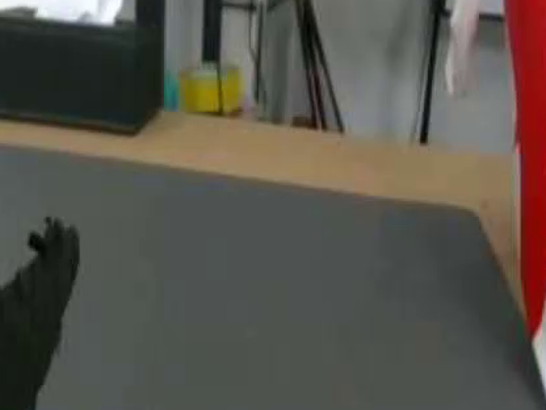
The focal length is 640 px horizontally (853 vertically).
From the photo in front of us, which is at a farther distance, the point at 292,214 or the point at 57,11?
the point at 57,11

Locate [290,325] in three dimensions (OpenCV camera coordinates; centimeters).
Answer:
(1.4, 6.3, 43.8)

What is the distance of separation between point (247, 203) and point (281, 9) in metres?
2.122

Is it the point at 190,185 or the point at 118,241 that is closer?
the point at 118,241

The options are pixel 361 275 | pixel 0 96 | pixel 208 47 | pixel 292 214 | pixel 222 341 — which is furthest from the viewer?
pixel 208 47

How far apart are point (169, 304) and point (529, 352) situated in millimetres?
252

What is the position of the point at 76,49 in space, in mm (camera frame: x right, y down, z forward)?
(-231, -137, 770)

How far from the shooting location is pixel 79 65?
77.4 cm

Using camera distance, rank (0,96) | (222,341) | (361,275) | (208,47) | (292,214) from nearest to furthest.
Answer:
(222,341), (361,275), (292,214), (0,96), (208,47)

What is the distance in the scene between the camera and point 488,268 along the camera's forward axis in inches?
21.41

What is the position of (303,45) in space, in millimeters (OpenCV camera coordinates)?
(149, -538, 2917)

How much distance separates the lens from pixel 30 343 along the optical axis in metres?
0.106

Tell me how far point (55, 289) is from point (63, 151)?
2.031ft

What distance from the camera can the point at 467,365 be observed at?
1.356 ft

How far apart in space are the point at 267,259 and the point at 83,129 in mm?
363

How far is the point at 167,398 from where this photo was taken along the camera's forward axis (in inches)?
14.23

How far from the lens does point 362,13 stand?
3.053 m

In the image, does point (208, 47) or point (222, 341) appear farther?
point (208, 47)

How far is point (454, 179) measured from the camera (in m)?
0.749

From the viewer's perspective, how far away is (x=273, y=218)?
1.950ft

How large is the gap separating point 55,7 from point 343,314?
1.792ft

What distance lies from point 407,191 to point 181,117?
345 millimetres

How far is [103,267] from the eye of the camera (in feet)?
1.592
